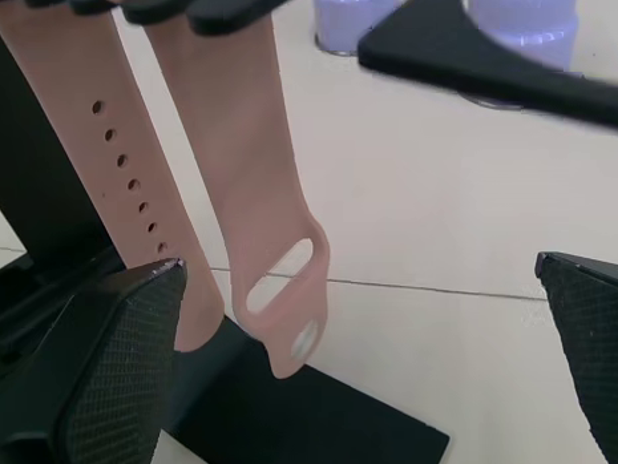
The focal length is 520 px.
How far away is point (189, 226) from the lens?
126mm

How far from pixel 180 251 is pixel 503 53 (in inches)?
3.44

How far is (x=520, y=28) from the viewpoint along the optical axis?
0.315 meters

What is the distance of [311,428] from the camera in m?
0.196

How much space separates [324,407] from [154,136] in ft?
0.437

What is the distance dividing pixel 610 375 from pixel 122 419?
7.1 centimetres

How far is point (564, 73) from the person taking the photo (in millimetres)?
66

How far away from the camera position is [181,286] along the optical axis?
10.0 centimetres

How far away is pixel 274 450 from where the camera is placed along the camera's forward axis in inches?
7.60

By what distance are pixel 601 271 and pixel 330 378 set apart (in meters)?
0.142

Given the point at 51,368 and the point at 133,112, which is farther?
the point at 133,112

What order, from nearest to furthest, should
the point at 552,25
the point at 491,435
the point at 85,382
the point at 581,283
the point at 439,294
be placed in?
the point at 85,382
the point at 581,283
the point at 491,435
the point at 439,294
the point at 552,25

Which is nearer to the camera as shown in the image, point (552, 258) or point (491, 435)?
point (552, 258)

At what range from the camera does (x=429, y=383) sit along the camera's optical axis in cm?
20.5

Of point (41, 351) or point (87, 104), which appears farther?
point (87, 104)

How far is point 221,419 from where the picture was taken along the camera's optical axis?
204 mm

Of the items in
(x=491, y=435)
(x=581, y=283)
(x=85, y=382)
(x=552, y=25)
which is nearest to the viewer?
(x=85, y=382)

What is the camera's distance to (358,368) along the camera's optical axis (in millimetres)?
216

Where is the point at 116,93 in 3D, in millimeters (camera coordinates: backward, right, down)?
(-100, -38, -27)

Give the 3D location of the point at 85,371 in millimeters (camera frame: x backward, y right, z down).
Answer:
(-61, -26, 16)

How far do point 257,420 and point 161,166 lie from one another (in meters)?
0.124

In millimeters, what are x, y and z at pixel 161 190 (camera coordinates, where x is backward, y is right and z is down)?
(-116, -33, -9)

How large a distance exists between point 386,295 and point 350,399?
55 millimetres
